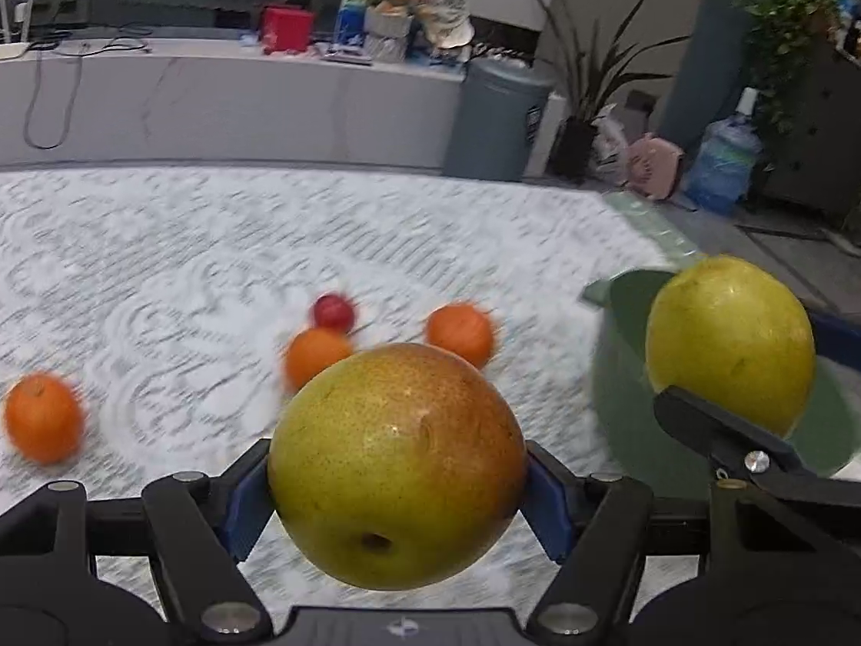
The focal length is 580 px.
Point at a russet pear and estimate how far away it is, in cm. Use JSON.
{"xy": [397, 464], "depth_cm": 10.8}
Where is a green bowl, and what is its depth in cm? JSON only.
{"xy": [621, 393], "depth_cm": 29.0}
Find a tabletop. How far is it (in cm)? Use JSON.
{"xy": [107, 293], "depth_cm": 36.4}
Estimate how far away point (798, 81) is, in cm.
205.0
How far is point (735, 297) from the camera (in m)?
0.159
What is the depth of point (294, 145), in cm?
160.8
